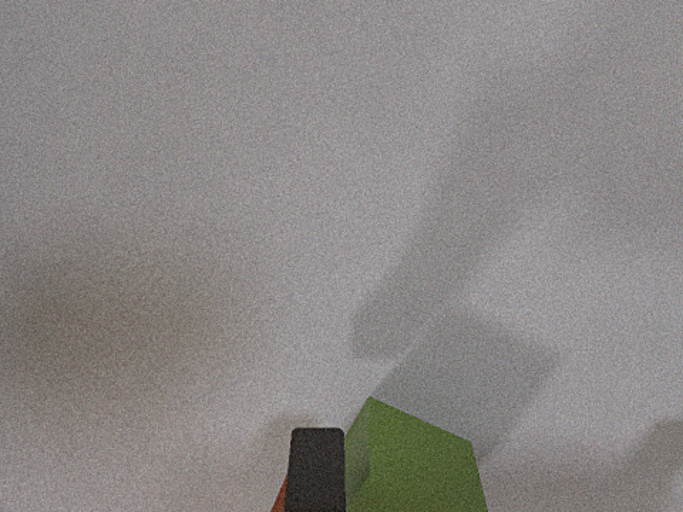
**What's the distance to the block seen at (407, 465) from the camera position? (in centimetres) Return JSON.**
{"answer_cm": 12.3}

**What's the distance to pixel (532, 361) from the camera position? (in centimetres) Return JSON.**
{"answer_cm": 13.4}

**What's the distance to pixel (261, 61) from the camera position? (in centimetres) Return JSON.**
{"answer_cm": 11.4}

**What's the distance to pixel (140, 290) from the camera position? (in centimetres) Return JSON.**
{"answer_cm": 13.1}

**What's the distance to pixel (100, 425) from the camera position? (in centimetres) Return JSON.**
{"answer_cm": 14.3}

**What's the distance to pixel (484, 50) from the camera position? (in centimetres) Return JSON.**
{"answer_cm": 11.3}

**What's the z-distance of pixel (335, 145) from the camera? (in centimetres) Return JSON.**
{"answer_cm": 11.9}

